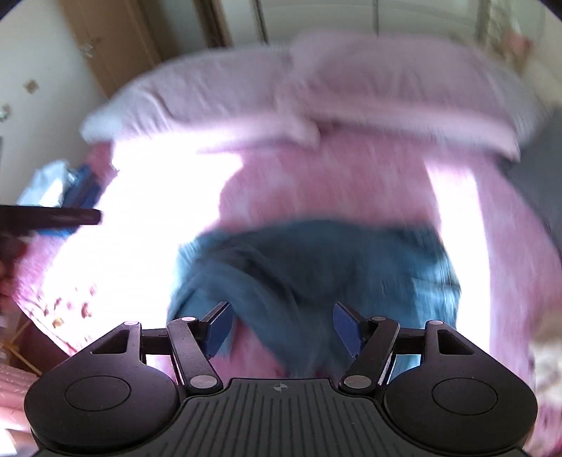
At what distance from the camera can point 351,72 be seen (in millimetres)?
572

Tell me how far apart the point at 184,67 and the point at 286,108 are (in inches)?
19.53

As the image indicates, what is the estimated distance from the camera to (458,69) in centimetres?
48.4

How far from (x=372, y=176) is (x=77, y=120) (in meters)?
1.744

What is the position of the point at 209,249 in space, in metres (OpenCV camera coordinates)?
(-0.130, 0.012, 0.487)

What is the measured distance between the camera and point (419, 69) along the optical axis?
525 mm

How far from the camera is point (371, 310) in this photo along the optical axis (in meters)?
0.430

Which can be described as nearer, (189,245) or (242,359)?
(242,359)

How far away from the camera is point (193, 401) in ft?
0.163

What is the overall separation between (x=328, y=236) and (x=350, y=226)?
0.152 feet

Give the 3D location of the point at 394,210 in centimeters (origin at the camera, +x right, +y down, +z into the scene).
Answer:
(26.7, -7.5, 55.4)

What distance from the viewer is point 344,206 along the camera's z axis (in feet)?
1.905

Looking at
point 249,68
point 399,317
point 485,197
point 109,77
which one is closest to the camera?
point 399,317

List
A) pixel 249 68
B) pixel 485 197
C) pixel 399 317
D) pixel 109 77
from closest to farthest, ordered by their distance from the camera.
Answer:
pixel 399 317, pixel 485 197, pixel 249 68, pixel 109 77

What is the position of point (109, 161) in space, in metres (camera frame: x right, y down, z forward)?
(-0.677, -0.331, 0.853)

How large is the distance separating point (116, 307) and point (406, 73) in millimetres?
958

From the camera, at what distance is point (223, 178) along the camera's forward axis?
686mm

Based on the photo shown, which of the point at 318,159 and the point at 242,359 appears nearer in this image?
the point at 242,359

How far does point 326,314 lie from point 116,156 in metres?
0.911

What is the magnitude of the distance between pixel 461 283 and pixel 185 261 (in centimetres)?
60.2

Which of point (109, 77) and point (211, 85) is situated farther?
point (109, 77)

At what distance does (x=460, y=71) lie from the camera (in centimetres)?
48.1

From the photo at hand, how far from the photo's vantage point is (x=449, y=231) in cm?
50.4
